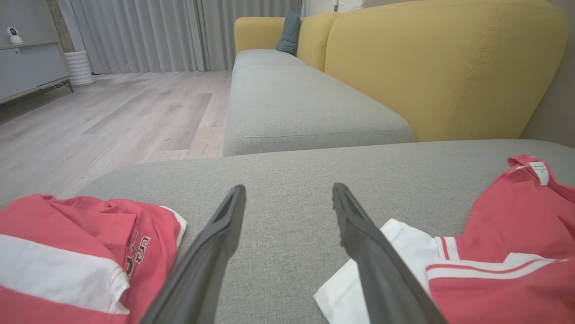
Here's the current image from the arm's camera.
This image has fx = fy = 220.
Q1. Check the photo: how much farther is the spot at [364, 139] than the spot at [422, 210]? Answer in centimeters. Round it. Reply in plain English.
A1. by 35 cm

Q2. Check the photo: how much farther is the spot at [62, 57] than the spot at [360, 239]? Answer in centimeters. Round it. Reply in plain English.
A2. by 206 cm

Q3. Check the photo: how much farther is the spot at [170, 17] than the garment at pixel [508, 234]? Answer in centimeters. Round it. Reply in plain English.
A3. by 279 cm

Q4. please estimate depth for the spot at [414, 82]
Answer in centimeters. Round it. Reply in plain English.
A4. That's 71 cm.

